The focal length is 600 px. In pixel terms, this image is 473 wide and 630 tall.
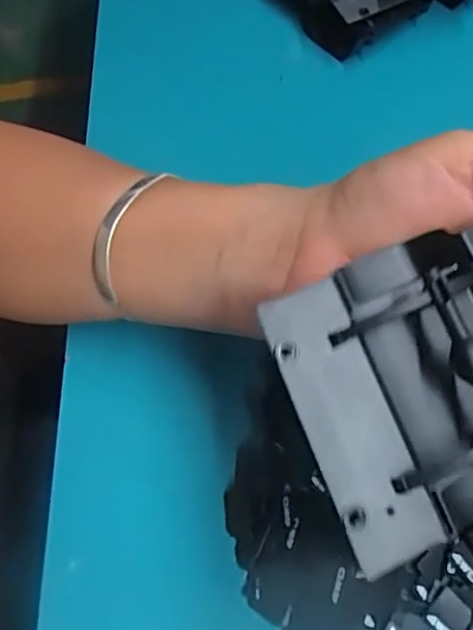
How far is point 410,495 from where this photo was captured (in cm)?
16.2

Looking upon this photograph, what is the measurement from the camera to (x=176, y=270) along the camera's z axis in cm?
23.2

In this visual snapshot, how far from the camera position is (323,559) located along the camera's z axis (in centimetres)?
23.2

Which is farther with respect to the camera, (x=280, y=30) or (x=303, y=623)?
(x=280, y=30)

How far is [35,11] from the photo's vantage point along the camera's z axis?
1481mm

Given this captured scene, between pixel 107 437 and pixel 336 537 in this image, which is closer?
pixel 336 537

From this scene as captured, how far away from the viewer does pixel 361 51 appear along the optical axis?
0.354 metres

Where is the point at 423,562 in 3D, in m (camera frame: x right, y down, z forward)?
(0.069, 0.089, 0.232)

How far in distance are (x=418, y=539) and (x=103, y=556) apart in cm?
13.8

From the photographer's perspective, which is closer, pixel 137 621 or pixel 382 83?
pixel 137 621

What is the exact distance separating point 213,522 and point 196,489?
14 mm

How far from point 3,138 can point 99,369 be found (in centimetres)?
11.6

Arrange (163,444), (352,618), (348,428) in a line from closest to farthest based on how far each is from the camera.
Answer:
(348,428)
(352,618)
(163,444)

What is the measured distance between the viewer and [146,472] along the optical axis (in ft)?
0.877

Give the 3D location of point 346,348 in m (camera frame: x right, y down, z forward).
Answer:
(0.031, 0.009, 0.167)

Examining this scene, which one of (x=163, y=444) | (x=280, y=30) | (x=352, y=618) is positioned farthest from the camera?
(x=280, y=30)

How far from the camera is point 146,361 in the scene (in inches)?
11.13

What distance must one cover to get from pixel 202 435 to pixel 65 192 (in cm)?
11.9

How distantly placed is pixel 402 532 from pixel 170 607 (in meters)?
0.122

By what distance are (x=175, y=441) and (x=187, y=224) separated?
9.6 cm

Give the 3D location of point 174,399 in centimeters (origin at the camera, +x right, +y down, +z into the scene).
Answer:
(-2.6, 3.5, 27.7)

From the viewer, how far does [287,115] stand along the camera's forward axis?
1.597 ft

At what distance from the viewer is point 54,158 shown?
0.897 feet
